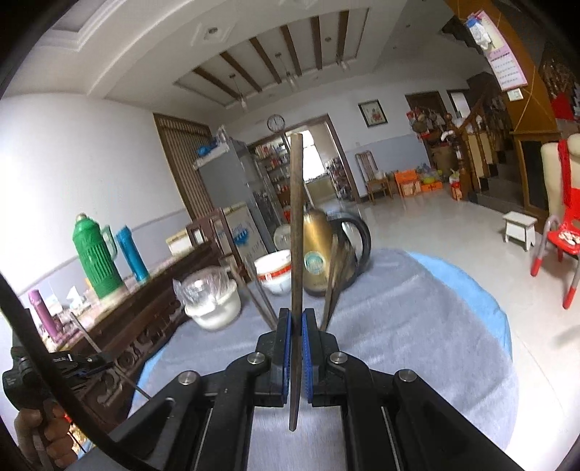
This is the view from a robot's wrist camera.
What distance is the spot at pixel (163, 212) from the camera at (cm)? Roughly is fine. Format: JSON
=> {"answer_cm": 206}
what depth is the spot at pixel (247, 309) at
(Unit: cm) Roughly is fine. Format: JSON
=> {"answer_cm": 66}
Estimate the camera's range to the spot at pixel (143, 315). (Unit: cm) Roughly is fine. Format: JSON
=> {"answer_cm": 58}
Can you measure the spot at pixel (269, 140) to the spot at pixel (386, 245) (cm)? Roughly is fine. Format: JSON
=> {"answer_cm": 341}
